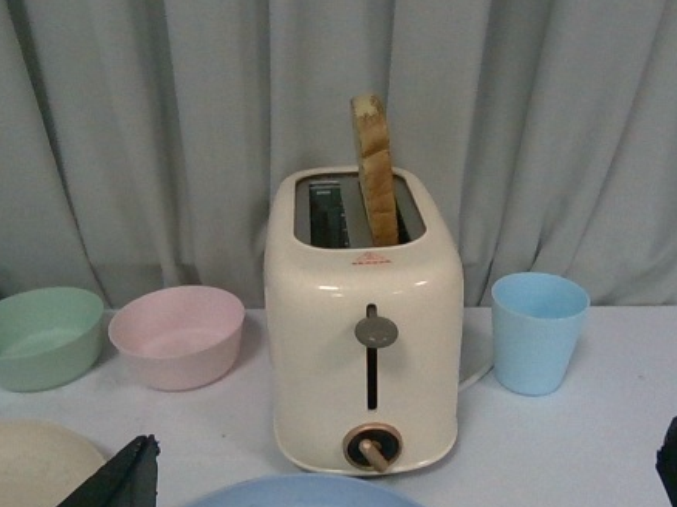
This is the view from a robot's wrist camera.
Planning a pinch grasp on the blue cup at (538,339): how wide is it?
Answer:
6.5 cm
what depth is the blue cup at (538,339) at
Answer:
48.0 cm
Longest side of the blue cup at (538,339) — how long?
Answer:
10.2 cm
